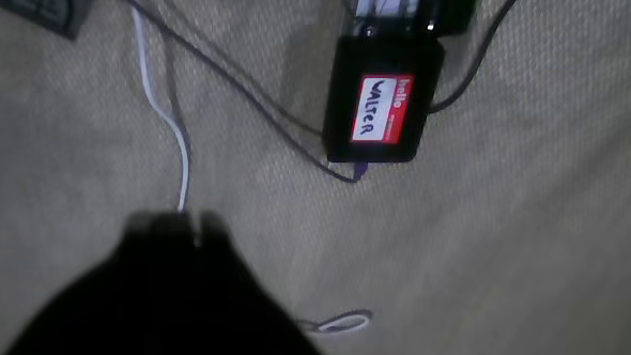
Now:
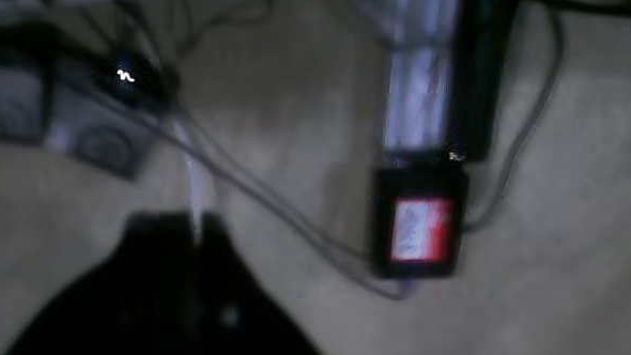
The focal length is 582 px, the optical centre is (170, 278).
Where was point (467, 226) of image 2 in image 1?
[434, 106]
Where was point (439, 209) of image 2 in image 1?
[406, 87]
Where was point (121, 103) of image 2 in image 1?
out of view
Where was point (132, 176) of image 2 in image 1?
[72, 34]
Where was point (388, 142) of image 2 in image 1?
[361, 5]
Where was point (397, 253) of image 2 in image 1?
[356, 135]
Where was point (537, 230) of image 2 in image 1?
[504, 112]
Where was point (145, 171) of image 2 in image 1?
[87, 29]
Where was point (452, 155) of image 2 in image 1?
[430, 25]
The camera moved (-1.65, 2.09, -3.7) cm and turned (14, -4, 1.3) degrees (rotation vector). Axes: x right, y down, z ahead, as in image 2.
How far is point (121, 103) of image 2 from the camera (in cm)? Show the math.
In image 1: out of view, so can't triangulate
Estimated depth ≈ 60.7 cm
